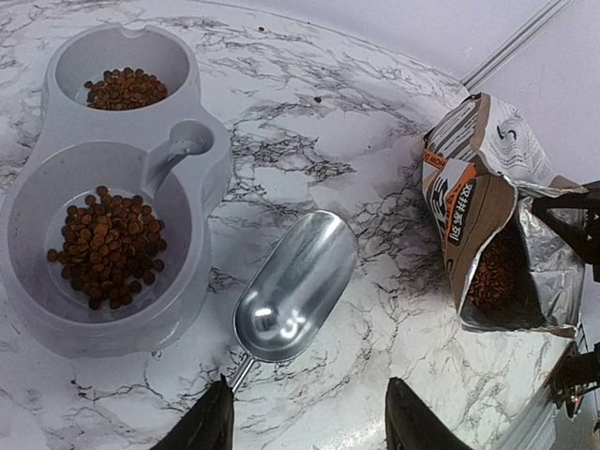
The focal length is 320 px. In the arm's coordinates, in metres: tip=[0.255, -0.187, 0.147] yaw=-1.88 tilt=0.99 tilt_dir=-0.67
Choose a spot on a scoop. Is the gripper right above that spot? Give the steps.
Scoop: pixel (284, 307)
Where the gripper would land: (220, 386)
Error right in the picture ≈ 0.035 m
Error up in the picture ≈ 0.056 m
Picture right, in the arm's axes = (cos(yaw), sin(yaw)) = (cos(-1.88), sin(-1.88)) = (-0.304, -0.953)
Picture up, in the arm's axes = (-sin(yaw), cos(yaw)) = (0.953, -0.304)
Move = error right × picture right + error up × picture up = 0.035 × (-0.304, -0.953) + 0.056 × (0.953, -0.304) = (0.043, -0.050) m
Goal = tip + move = (0.255, -0.187) + (0.043, -0.050) = (0.298, -0.237) m
Length of the move = √(0.043² + (-0.050)²) = 0.066 m
Lined up (within 0.02 m)? 0.066 ≥ 0.02, so no
